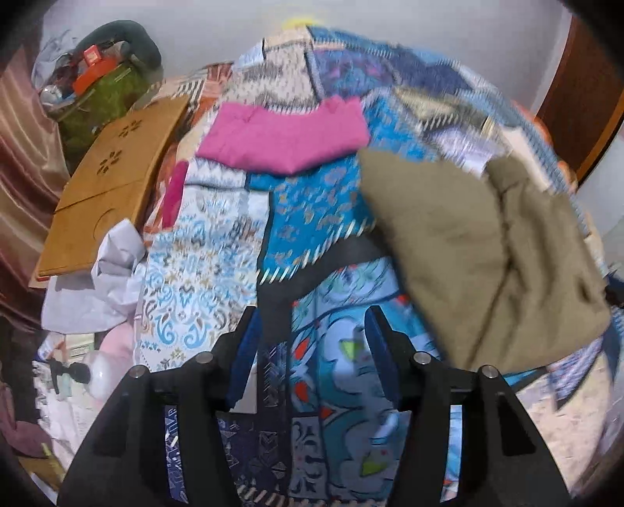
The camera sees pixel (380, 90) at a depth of 32.9 cm.
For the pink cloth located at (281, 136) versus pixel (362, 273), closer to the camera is pixel (362, 273).
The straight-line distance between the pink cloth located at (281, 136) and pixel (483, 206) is 28.9 cm.
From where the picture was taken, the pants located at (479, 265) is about 12.7 cm away.
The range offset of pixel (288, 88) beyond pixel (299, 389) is 26.9 cm.
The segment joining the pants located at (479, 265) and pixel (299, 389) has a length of 14.7 cm.
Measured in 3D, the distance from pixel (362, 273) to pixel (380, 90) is 34.1 cm.
